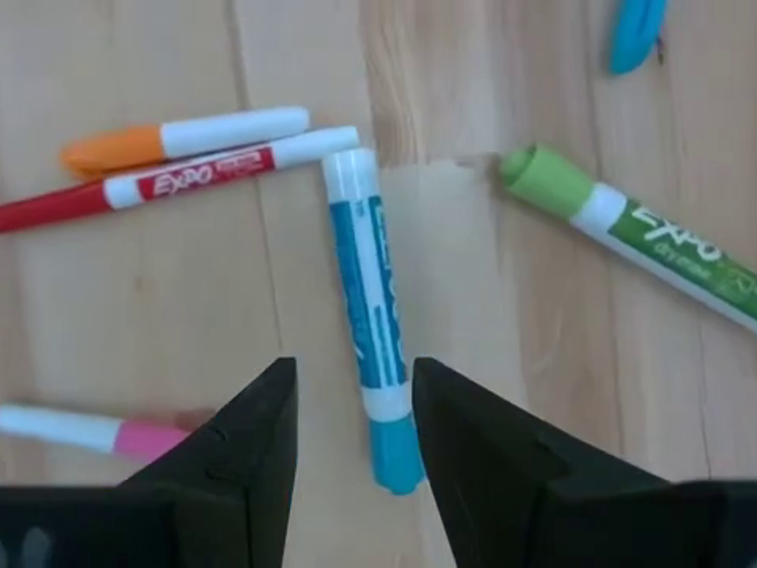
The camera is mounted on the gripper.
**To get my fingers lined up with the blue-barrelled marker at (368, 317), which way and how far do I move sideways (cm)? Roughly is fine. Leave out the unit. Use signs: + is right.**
+1

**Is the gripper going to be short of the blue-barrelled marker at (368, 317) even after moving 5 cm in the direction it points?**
yep

